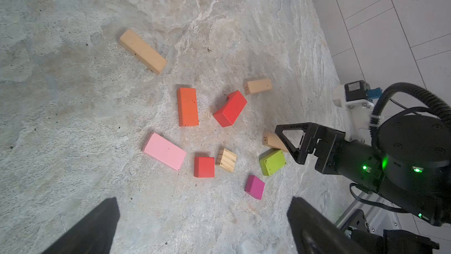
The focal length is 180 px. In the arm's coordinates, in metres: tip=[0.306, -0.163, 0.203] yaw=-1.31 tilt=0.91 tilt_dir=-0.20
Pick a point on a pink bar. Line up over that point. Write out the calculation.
Pink bar: pixel (158, 148)
Spot straight below the gripper: (130, 183)
Error right in the image ≈ 0.031 m
Error up in the image ≈ 0.042 m
Image right, in the arm's axes = (cos(yaw), sin(yaw)) = (cos(-1.31), sin(-1.31)) = (0.258, -0.966)
Image up, in the arm's axes = (-sin(yaw), cos(yaw)) = (0.966, 0.258)
Move = error right × image right + error up × image up = 0.031 × (0.258, -0.966) + 0.042 × (0.966, 0.258) = (0.049, -0.019) m
New position = tip + move = (0.306, -0.163) + (0.049, -0.019) = (0.355, -0.182) m
Distance to move = √(0.049² + (-0.019)²) = 0.053 m
Lined up before moving (within 0.02 m)? 0.053 ≥ 0.02, so no
